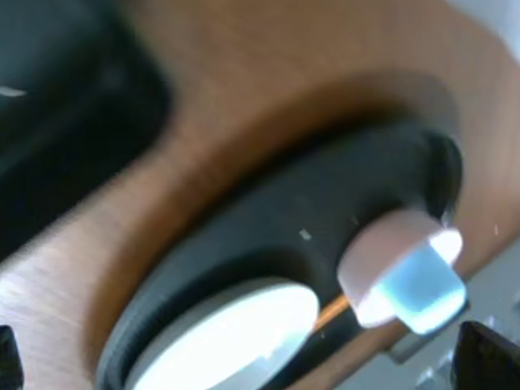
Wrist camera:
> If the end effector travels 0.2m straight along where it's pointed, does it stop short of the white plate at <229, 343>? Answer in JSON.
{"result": true}
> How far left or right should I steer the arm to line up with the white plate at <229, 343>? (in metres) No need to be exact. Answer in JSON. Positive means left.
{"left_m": 0.01}
